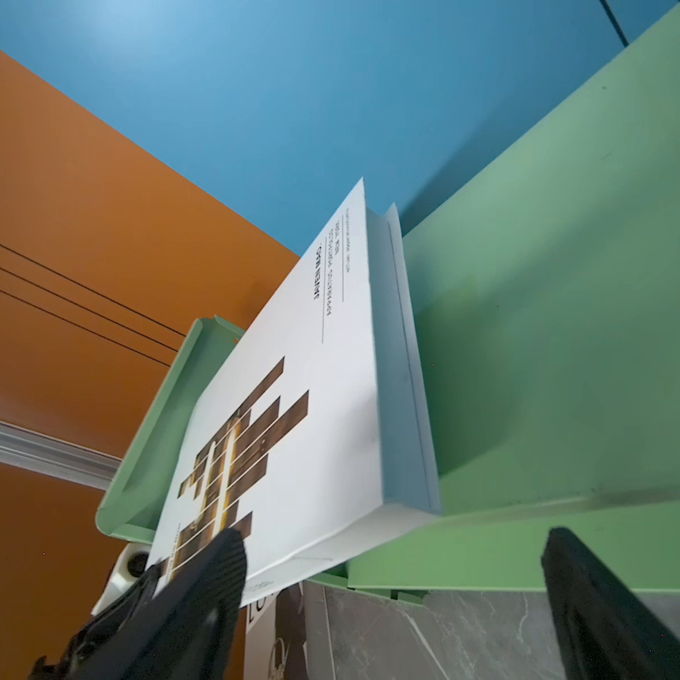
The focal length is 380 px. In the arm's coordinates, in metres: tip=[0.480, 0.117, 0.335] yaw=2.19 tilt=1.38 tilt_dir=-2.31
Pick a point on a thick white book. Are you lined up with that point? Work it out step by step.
Thick white book: pixel (305, 454)
Where the gripper would land if lowered vertically: (505, 587)
Gap right in the image ≈ -0.055 m
Gap up in the image ≈ 0.049 m
Image right, in the arm's axes = (cos(yaw), sin(yaw)) = (cos(2.19), sin(2.19)) = (-0.580, 0.814)
Image up, in the arm's axes = (-sin(yaw), cos(yaw)) = (-0.814, -0.580)
Move = gap right * image right + gap up * image up = -0.055 * (-0.580, 0.814) + 0.049 * (-0.814, -0.580) = (-0.008, -0.073) m
Target = tip + move = (0.480, 0.117) + (-0.008, -0.073) = (0.472, 0.044) m
Distance to move = sqrt((-0.008)^2 + (-0.073)^2) = 0.073 m
Lined up (within 0.02 m)? 0.073 >= 0.02, so no
